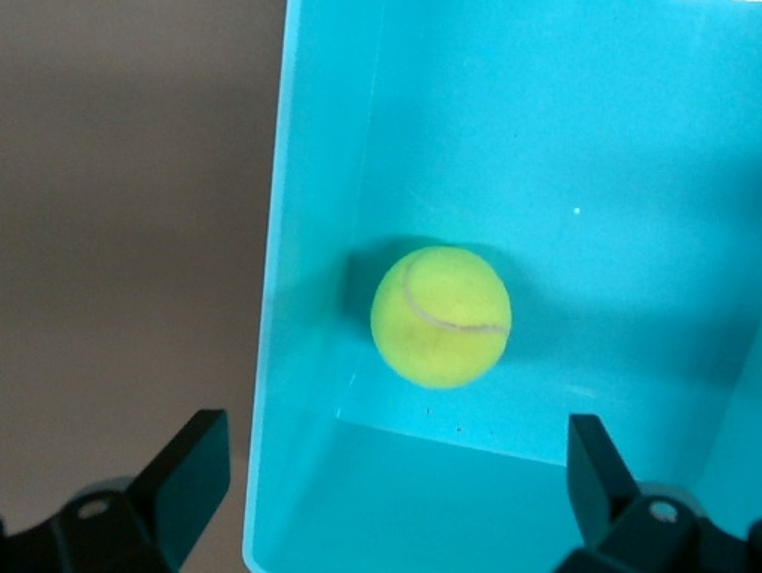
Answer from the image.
Operator: open gripper how much for the tennis ball at x=441, y=317?
A) 6.4 cm
B) 30.0 cm
C) 64.9 cm
D) 13.8 cm
Robot: A
Operator: How far back from the lens is the blue bin at x=296, y=305?
A) 23.4 cm
B) 11.0 cm
C) 49.8 cm
Robot: A
